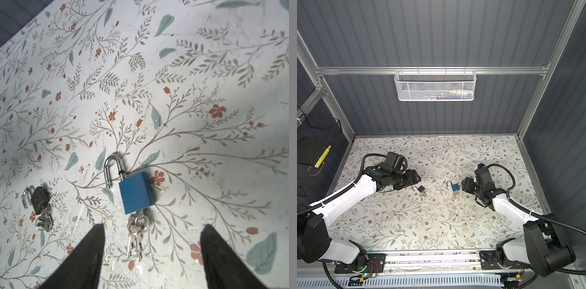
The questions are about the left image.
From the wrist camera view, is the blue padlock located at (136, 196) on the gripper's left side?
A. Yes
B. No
A. Yes
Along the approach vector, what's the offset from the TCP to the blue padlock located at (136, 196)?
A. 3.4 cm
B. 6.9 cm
B. 6.9 cm
